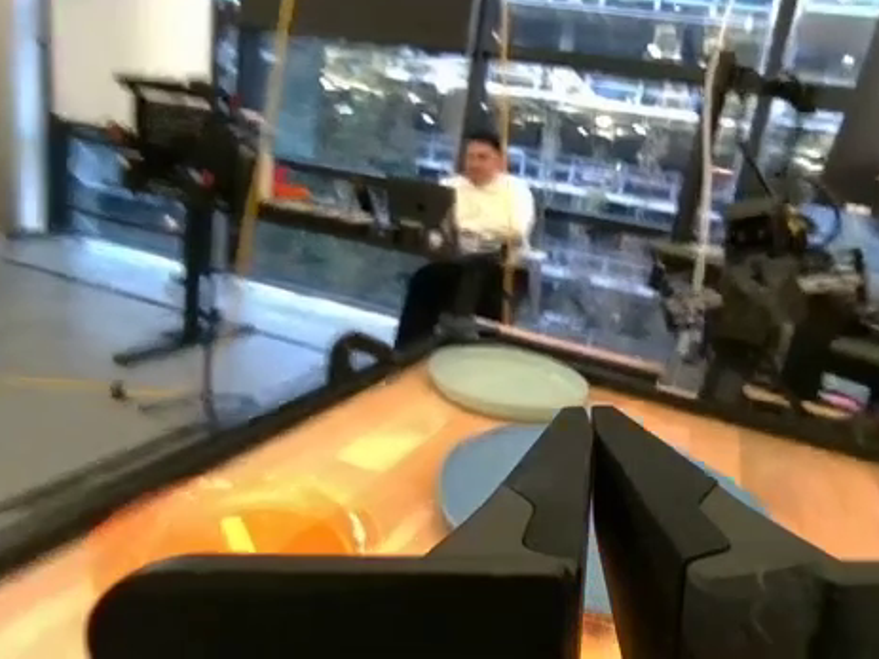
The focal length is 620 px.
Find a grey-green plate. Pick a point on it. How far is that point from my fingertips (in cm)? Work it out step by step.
Where the fingertips would meet: pixel (584, 430), depth ≈ 11.0 cm
Grey-green plate: pixel (511, 384), depth ≈ 70.5 cm
Forward = object depth − fingertip depth = 70.5 − 11.0 = 59.5 cm
Right of the fingertips ≈ -2.8 cm
Down from the fingertips ≈ 5.1 cm
Straight-line distance = √(forward² + right² + down²) = √(59.5² + (-2.8)² + 5.1²) = 59.8 cm
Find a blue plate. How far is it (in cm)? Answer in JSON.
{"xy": [481, 460], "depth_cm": 50.0}
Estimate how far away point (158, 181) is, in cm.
217.0
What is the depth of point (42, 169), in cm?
349.2
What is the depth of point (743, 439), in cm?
68.0
